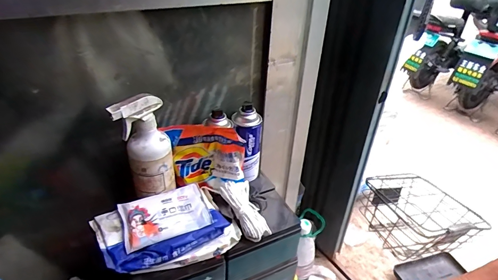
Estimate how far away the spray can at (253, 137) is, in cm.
63.4
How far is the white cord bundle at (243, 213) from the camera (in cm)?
56.3
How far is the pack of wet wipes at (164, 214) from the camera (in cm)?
51.5
